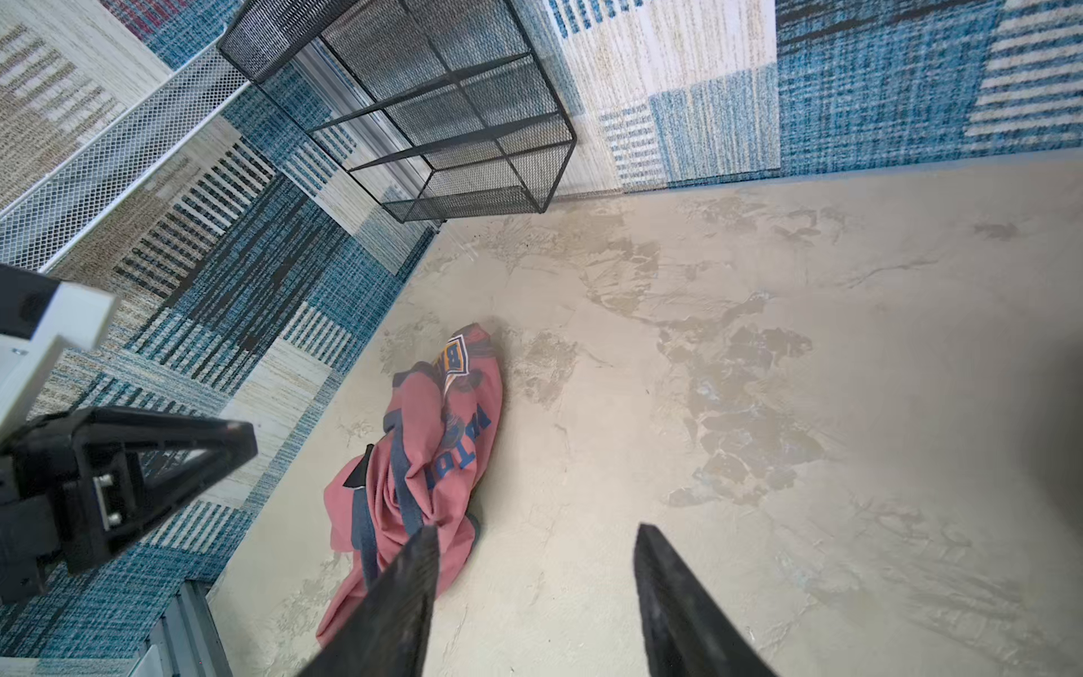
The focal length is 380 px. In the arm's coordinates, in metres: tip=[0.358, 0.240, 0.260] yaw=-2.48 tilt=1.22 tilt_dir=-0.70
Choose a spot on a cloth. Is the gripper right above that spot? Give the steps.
Cloth: at (408, 485)
Where the gripper would land: (707, 628)
Error right in the image ≈ -0.214 m
Error up in the image ≈ 0.102 m
Image right, in the arm's axes = (cos(yaw), sin(yaw)) = (cos(-2.48), sin(-2.48)) = (-0.789, -0.614)
Image up, in the arm's axes = (-sin(yaw), cos(yaw)) = (0.614, -0.789)
Move = error right × image right + error up × image up = -0.214 × (-0.789, -0.614) + 0.102 × (0.614, -0.789) = (0.231, 0.051) m
Goal = tip + move = (0.358, 0.240) + (0.231, 0.051) = (0.589, 0.291) m
Length of the move = √(0.231² + 0.051²) = 0.237 m
Lined up (within 0.02 m)? 0.237 ≥ 0.02, so no
